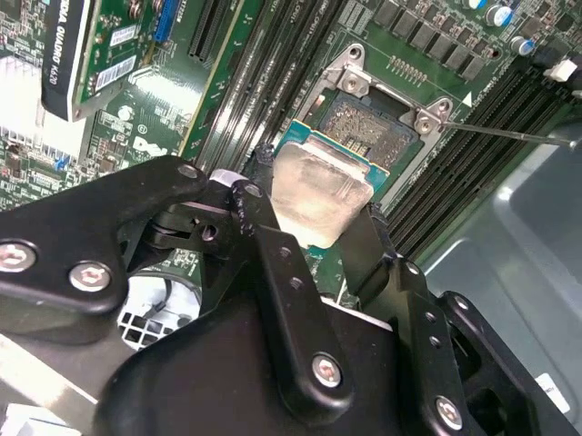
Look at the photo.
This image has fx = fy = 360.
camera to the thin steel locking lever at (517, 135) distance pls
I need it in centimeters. ~14.6 centimeters
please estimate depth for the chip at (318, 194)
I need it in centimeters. ~14.6 centimeters
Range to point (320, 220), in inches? ~6.0 inches
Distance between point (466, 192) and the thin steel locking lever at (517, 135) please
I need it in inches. ~3.0 inches
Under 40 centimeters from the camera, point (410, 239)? yes
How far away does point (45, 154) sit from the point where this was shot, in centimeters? ~20.9 centimeters
